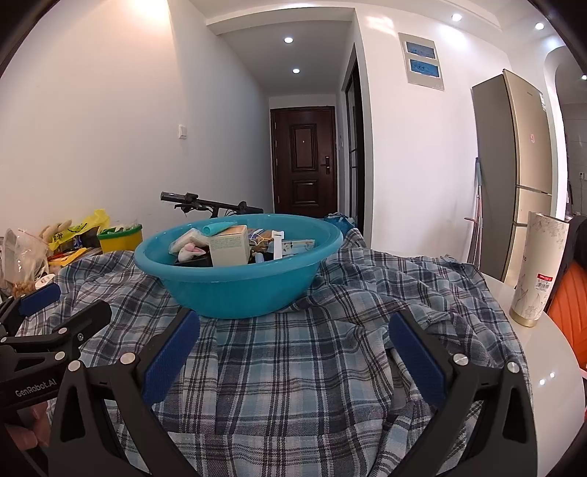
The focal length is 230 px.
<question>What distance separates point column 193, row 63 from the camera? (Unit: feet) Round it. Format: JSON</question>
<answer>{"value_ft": 4}</answer>
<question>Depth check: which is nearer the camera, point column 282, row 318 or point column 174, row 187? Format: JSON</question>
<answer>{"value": "point column 282, row 318"}</answer>
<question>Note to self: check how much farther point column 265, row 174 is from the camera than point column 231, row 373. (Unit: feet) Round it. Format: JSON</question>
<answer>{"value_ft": 11}</answer>
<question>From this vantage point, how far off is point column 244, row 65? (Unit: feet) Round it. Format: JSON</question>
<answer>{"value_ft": 7}</answer>
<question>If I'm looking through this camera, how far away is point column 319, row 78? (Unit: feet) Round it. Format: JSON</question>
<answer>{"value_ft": 9}</answer>
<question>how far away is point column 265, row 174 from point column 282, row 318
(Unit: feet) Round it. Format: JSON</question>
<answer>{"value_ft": 12}</answer>
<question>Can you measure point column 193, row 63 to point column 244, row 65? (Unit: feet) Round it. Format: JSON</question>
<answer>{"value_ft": 5}</answer>
